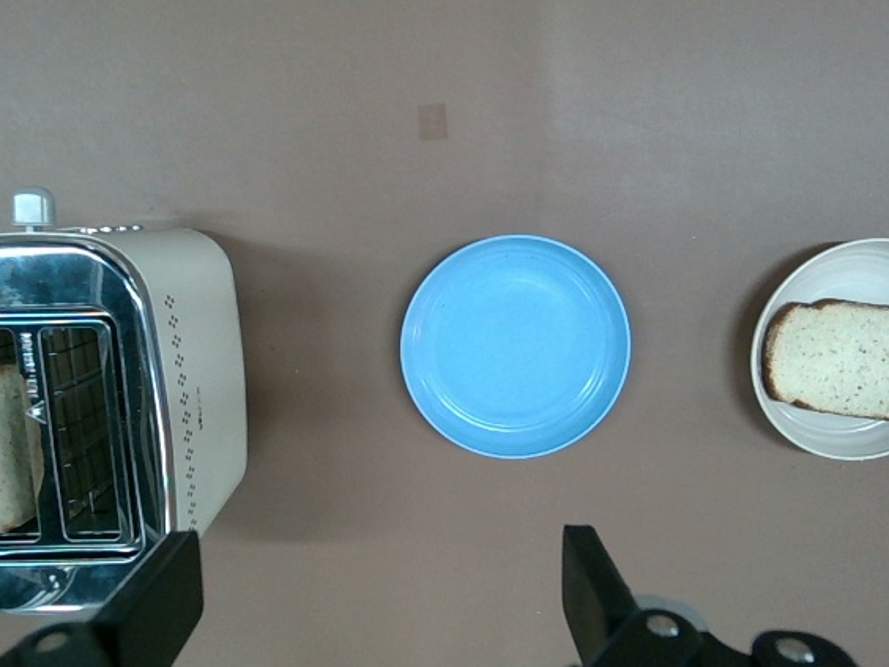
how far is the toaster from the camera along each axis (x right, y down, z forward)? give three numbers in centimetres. (-16.6, 4.5, 37.2)
